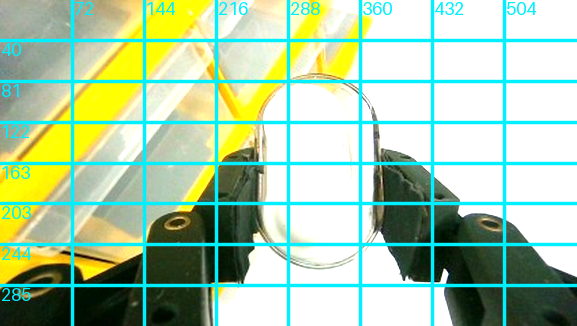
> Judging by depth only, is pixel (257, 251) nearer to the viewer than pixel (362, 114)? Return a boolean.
false
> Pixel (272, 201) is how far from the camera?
8.3 centimetres
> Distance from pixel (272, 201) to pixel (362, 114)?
3.7 centimetres
